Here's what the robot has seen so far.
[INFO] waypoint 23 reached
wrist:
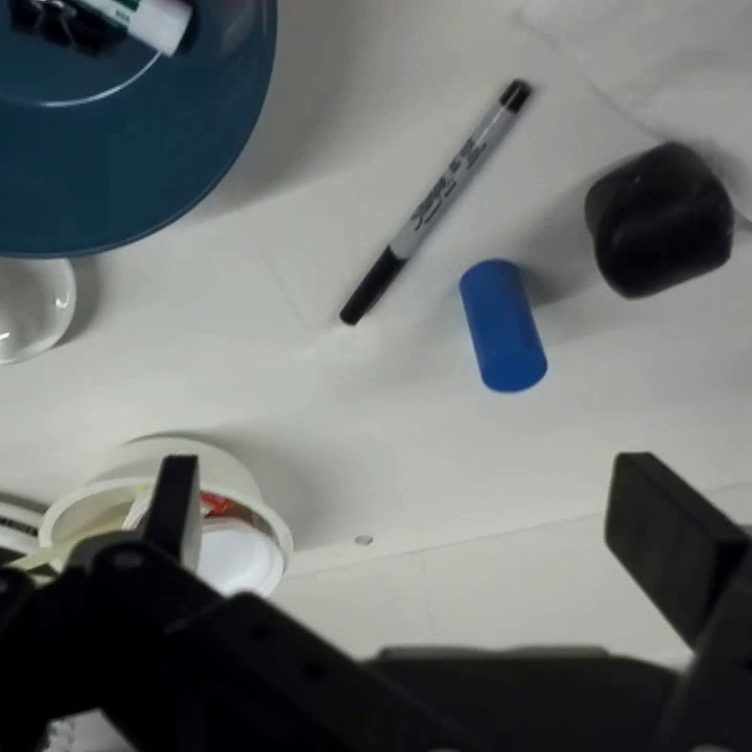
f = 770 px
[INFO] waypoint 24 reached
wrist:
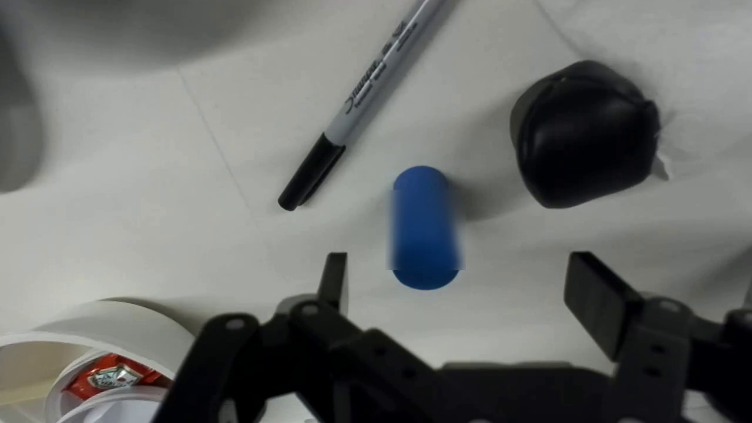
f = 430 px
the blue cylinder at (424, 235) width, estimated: 2.6 cm.
